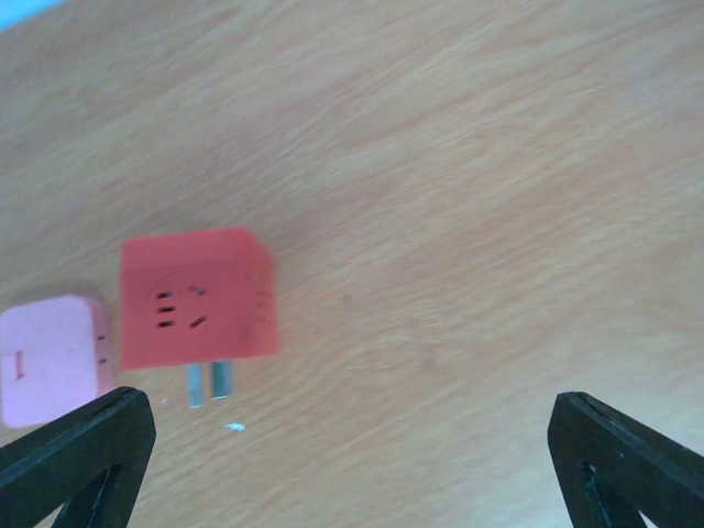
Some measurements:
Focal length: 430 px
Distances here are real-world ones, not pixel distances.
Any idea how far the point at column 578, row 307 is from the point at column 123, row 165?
0.281 m.
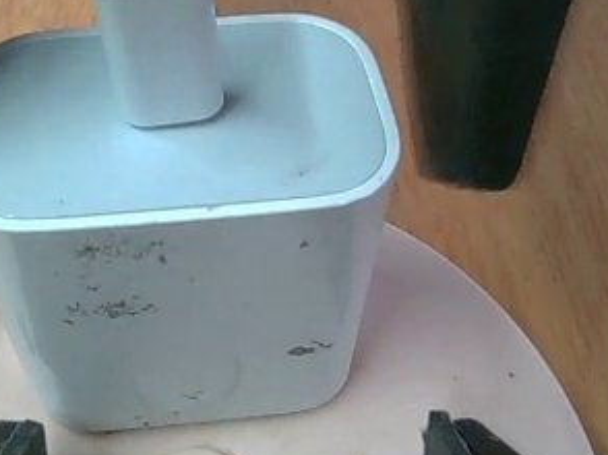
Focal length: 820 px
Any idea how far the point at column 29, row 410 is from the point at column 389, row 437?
0.047 m.
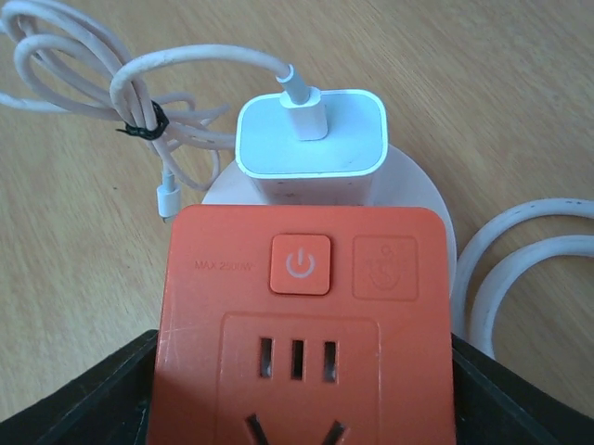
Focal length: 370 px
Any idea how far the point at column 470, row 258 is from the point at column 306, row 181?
0.092 m.
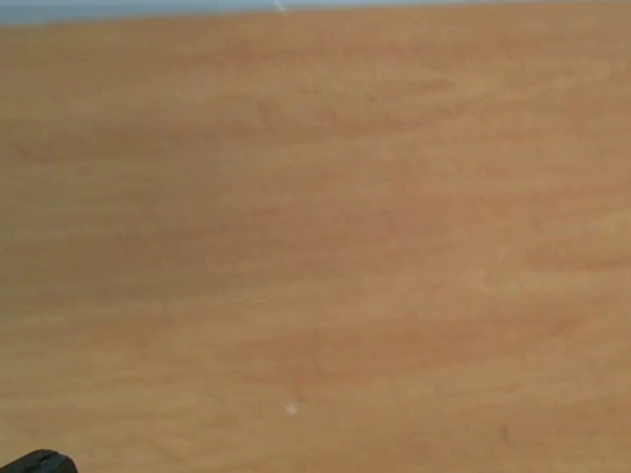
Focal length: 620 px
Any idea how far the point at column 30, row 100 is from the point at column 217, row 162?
0.109 m.
